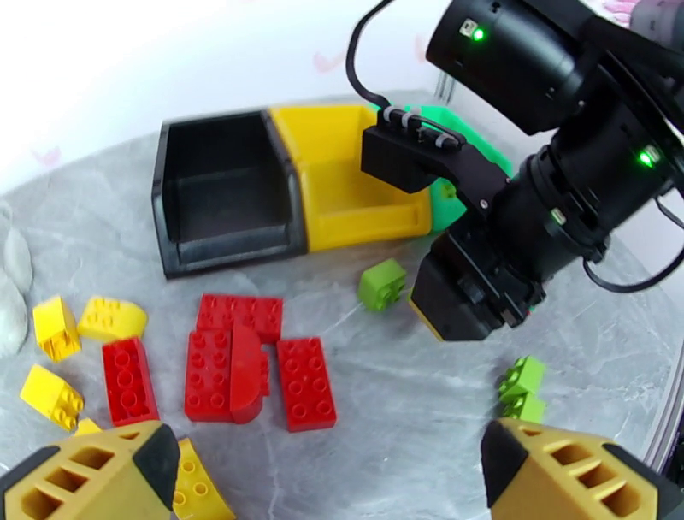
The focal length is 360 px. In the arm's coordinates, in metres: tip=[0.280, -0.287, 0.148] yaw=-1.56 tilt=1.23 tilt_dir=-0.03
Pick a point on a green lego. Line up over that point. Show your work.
Green lego: at (380, 284)
Spot straight below the gripper: (309, 496)
Error right in the picture ≈ 0.049 m
Error up in the picture ≈ 0.154 m
Picture right, in the arm's axes = (cos(yaw), sin(yaw)) = (cos(-1.56), sin(-1.56)) = (0.011, -1.000)
Picture up, in the arm's axes = (-sin(yaw), cos(yaw)) = (1.000, 0.011)
Move = error right × picture right + error up × picture up = 0.049 × (0.011, -1.000) + 0.154 × (1.000, 0.011) = (0.155, -0.047) m
Goal = tip + move = (0.280, -0.287) + (0.155, -0.047) = (0.435, -0.334) m
Distance to move = √(0.155² + (-0.047)²) = 0.162 m
Lined up before the move (within 0.02 m)? 0.162 ≥ 0.02, so no
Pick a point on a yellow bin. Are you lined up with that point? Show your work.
Yellow bin: at (379, 209)
Spot straight below the gripper: (309, 496)
Error right in the picture ≈ 0.051 m
Error up in the picture ≈ 0.225 m
Picture right, in the arm's axes = (cos(yaw), sin(yaw)) = (cos(-1.56), sin(-1.56)) = (0.011, -1.000)
Picture up, in the arm's axes = (-sin(yaw), cos(yaw)) = (1.000, 0.011)
Move = error right × picture right + error up × picture up = 0.051 × (0.011, -1.000) + 0.225 × (1.000, 0.011) = (0.226, -0.049) m
Goal = tip + move = (0.280, -0.287) + (0.226, -0.049) = (0.506, -0.336) m
Distance to move = √(0.226² + (-0.049)²) = 0.231 m
Lined up (within 0.02 m)? 0.231 ≥ 0.02, so no
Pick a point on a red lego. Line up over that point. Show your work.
Red lego: at (124, 358)
Spot straight below the gripper: (309, 496)
Error right in the picture ≈ -0.138 m
Error up in the picture ≈ 0.077 m
Picture right, in the arm's axes = (cos(yaw), sin(yaw)) = (cos(-1.56), sin(-1.56)) = (0.011, -1.000)
Picture up, in the arm's axes = (-sin(yaw), cos(yaw)) = (1.000, 0.011)
Move = error right × picture right + error up × picture up = -0.138 × (0.011, -1.000) + 0.077 × (1.000, 0.011) = (0.075, 0.139) m
Goal = tip + move = (0.280, -0.287) + (0.075, 0.139) = (0.355, -0.148) m
Distance to move = √(0.075² + 0.139²) = 0.158 m
Lined up before the move (within 0.02 m)? 0.158 ≥ 0.02, so no
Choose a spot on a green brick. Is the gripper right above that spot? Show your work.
Green brick: at (528, 409)
Spot straight below the gripper: (309, 496)
Error right in the picture ≈ 0.152 m
Error up in the picture ≈ 0.044 m
Picture right, in the arm's axes = (cos(yaw), sin(yaw)) = (cos(-1.56), sin(-1.56)) = (0.011, -1.000)
Picture up, in the arm's axes = (-sin(yaw), cos(yaw)) = (1.000, 0.011)
Move = error right × picture right + error up × picture up = 0.152 × (0.011, -1.000) + 0.044 × (1.000, 0.011) = (0.046, -0.152) m
Goal = tip + move = (0.280, -0.287) + (0.046, -0.152) = (0.326, -0.439) m
Distance to move = √(0.046² + (-0.152)²) = 0.159 m
Lined up (within 0.02 m)? 0.159 ≥ 0.02, so no
